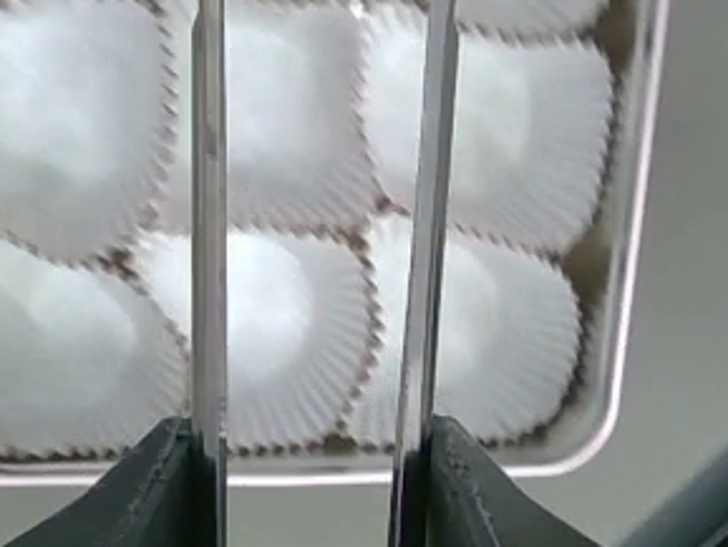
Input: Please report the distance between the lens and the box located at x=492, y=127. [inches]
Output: approx. 11.0 inches
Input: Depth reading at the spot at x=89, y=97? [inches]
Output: approx. 10.0 inches
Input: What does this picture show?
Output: Two metal gripper fingers with dark bases reach over a shallow tray filled with rows of white, pleated paper cups.
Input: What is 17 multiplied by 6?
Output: 102
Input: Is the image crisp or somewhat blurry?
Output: Somewhat blurry
